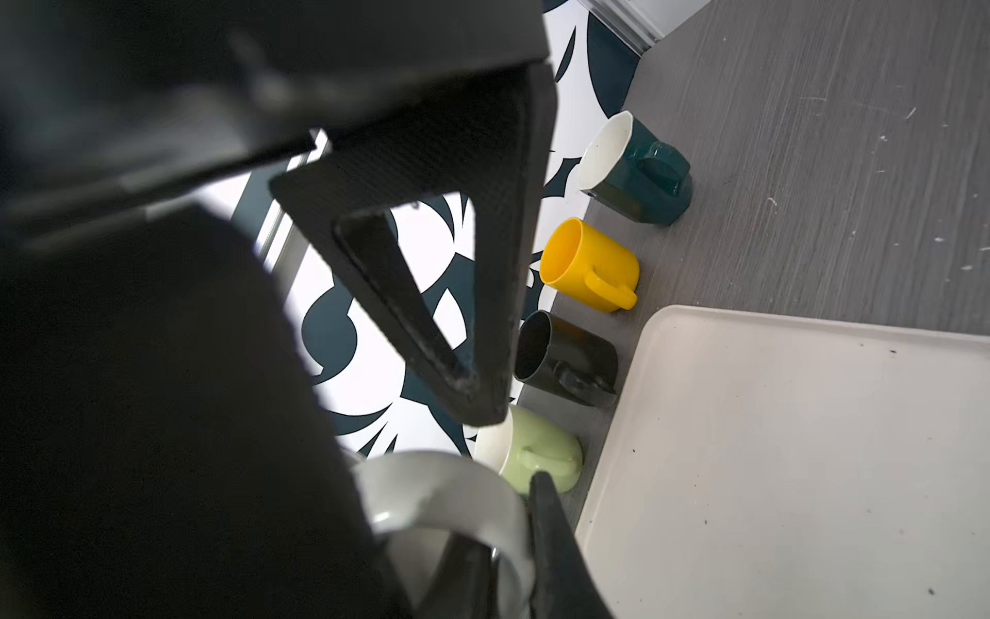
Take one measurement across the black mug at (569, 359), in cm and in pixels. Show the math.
Actual size ≈ 7.4 cm
Edges: (557, 394), (581, 328)
Apparent size = √((581 - 557)² + (394 - 328)²) = 70 px
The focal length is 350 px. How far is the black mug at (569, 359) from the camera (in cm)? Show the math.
Depth = focal length · actual size / apparent size = 350 · 7.4 / 70 = 37.0 cm
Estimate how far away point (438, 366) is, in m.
0.091
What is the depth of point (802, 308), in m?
0.255
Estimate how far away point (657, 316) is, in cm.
35.5
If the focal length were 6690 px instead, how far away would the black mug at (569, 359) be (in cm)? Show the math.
Depth = focal length · actual size / apparent size = 6690 · 7.4 / 70 = 707.2 cm
